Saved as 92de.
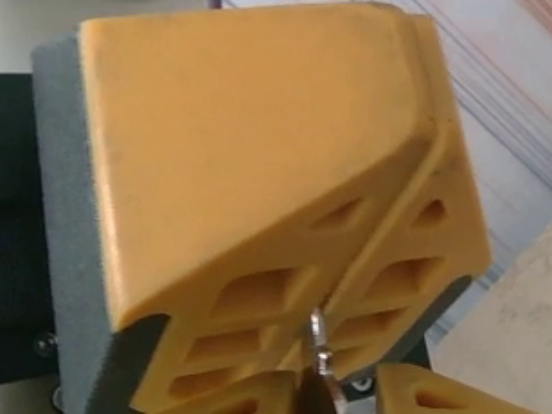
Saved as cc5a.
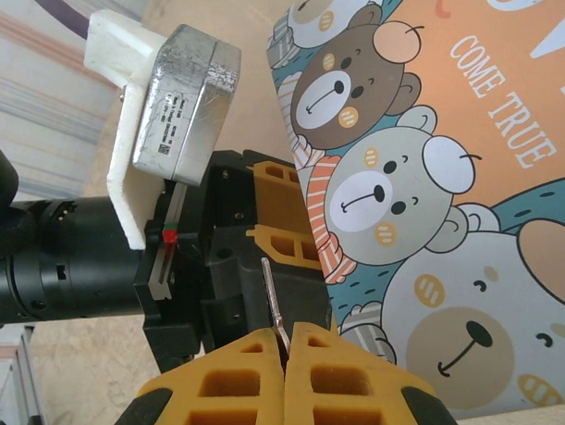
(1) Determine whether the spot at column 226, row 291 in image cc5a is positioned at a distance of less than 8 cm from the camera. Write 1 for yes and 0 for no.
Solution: 0
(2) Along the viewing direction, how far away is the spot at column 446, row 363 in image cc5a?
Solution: 8.8 cm
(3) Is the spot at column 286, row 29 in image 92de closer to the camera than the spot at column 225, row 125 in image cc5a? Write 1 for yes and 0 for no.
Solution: 1
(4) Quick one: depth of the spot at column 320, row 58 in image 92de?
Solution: 6.8 cm
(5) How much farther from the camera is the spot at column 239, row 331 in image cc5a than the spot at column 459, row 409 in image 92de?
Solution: 6.8 cm
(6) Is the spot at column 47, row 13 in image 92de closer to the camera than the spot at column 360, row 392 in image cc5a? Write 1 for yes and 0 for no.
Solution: 0
